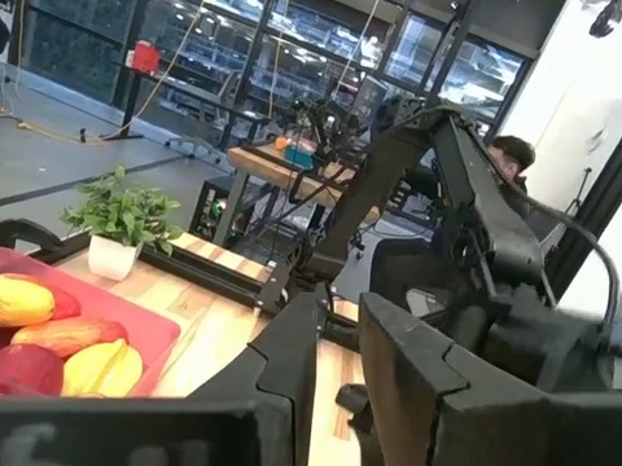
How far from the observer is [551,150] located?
4.039m

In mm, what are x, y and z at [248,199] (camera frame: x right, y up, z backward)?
(-372, 195, -2485)

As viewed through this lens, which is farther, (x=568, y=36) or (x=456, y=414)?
(x=568, y=36)

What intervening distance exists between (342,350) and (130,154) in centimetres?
390.0

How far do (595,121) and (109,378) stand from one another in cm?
466.3

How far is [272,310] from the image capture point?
708 millimetres

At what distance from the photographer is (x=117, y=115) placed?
4.609 metres

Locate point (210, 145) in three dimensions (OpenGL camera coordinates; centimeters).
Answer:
(-108.9, 94.8, -454.5)

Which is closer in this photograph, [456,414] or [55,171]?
[456,414]

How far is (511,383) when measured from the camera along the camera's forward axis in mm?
62

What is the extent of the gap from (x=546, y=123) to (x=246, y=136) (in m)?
2.925

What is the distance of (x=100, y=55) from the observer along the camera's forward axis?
14.864 ft

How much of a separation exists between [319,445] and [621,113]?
15.049ft

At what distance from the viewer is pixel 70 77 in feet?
15.208

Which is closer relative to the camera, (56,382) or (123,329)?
(56,382)

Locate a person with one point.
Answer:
[513,154]

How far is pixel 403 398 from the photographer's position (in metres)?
0.073

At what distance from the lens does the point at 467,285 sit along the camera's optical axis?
338 millimetres
